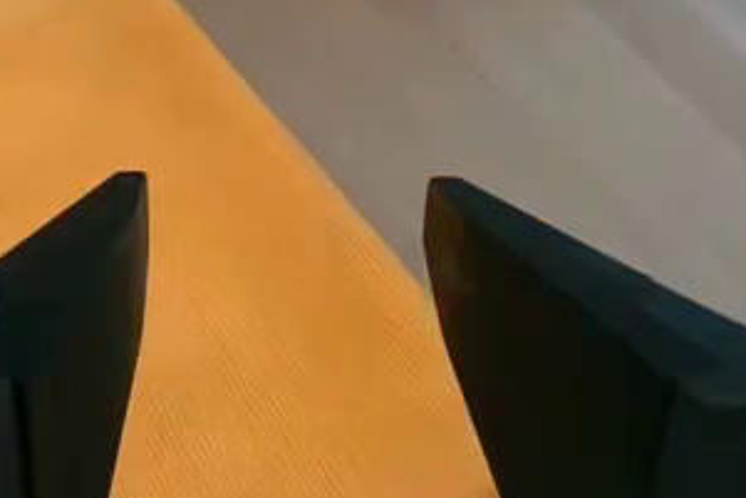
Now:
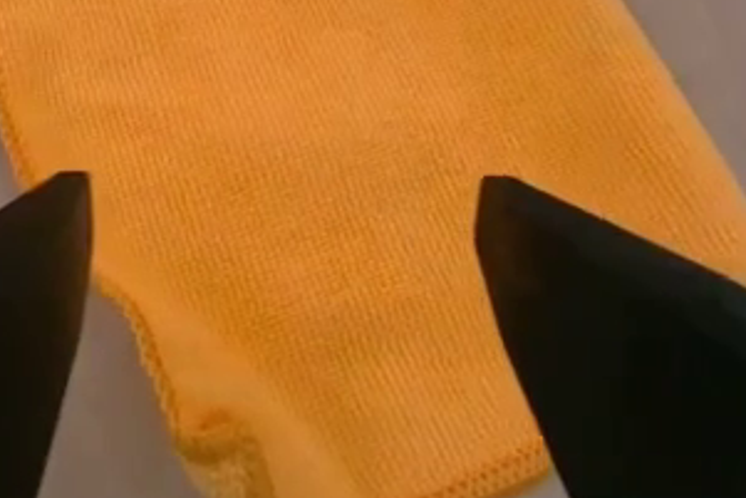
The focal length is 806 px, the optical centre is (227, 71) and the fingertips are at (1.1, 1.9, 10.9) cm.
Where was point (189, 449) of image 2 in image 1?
out of view
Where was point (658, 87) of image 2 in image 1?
[388, 270]
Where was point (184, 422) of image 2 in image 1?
out of view
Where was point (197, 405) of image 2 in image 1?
out of view
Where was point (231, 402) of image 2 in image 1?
out of view
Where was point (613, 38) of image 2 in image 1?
[351, 235]
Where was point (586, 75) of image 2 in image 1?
[334, 270]
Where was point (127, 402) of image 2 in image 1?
out of view
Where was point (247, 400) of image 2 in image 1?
out of view
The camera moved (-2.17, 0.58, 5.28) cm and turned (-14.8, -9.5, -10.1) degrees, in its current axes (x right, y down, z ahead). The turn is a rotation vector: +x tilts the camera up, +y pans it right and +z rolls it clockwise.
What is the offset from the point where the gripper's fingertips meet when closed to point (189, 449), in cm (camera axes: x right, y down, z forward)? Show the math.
Match in image 1: out of view, so can't triangulate
Depth by eye ≈ 17.1 cm
Right of the camera = (x - centre x) * depth / focal length = (189 - 227) * 17.1 / 806 = -0.8 cm
Down from the camera = (y - centre y) * depth / focal length = (449 - 71) * 17.1 / 806 = 8.0 cm
Offset = (right, down, depth) - fingertips = (-0.8, 8.0, 17.1) - (1.1, 1.9, 10.9) = (-1.9, 6.1, 6.2) cm
Between the fingers? no
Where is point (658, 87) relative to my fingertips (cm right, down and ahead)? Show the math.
Match in image 1: (388, 270)
Lens distortion: small
Corrected for the turn = (388, 270) rotated by (14.8, 9.5, 10.1) degrees = (505, 100)
Shift in x = 505 - 658 = -153 px
Pixels from centre = 505 - 227 = 278 px
Depth = (focal length * move right - pixels from centre * move ahead) / shift = (806 * (-2.17) - 278 * 5.28) / (-153) = (-1749.02 - 1467.84) / (-153) = -3216.86 / (-153) = 21.0 cm
Right of the camera = (x - centre x) * depth / focal length = (658 - 227) * 21.0 / 806 = 11.2 cm
Down from the camera = (y - centre y) * depth / focal length = (87 - 71) * 21.0 / 806 = 0.4 cm
Offset = (right, down, depth) - fingertips = (11.2, 0.4, 21.0) - (1.1, 1.9, 10.9) = (10.1, -1.5, 10.1) cm
Between the fingers? no
